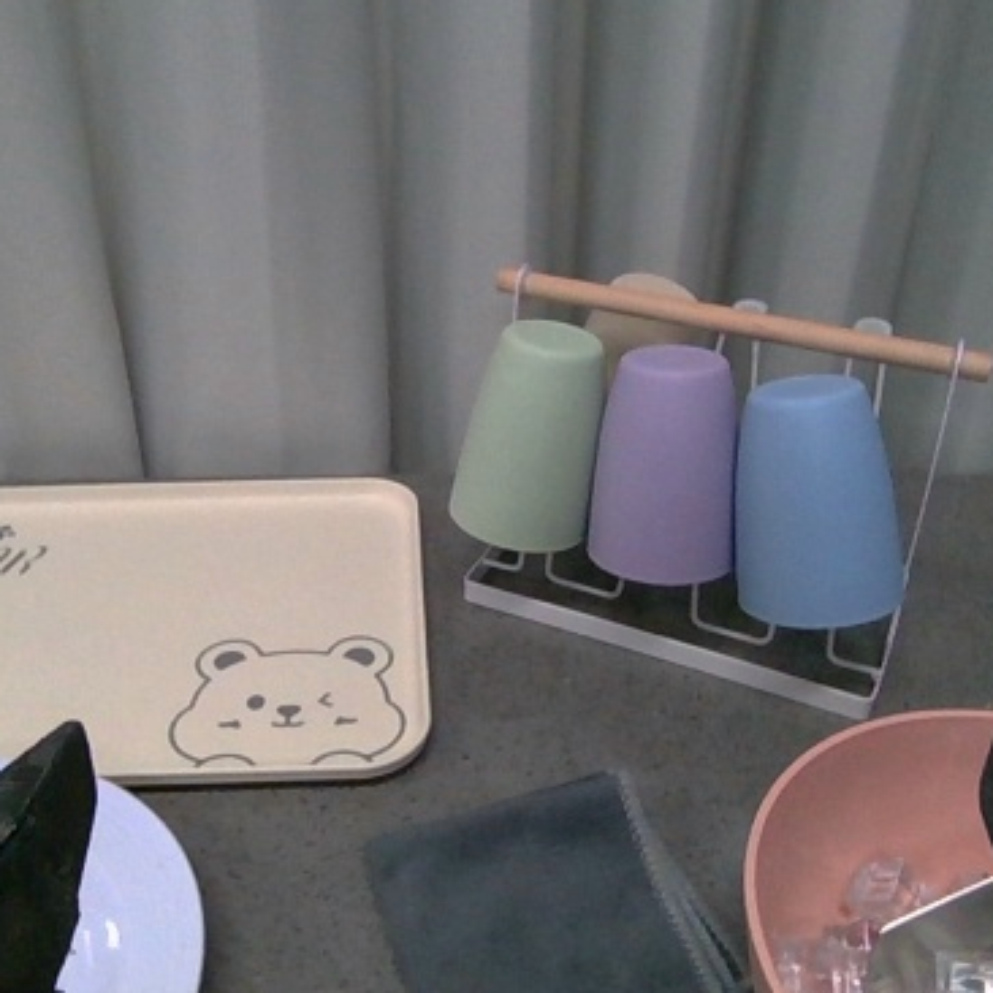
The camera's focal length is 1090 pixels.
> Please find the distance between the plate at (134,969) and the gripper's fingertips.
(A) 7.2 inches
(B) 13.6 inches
B
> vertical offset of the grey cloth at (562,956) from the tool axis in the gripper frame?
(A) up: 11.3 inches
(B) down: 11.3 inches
B
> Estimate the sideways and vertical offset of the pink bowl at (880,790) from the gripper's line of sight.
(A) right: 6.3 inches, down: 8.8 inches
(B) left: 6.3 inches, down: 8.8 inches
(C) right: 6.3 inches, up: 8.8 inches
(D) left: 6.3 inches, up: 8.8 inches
A
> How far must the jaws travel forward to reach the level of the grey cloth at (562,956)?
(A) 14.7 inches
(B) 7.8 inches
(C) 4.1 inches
B
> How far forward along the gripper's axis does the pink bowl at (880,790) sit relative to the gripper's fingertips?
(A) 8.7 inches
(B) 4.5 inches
A
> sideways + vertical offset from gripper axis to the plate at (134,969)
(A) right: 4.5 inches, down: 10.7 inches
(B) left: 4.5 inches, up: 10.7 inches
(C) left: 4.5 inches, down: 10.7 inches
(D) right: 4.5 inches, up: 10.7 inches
C
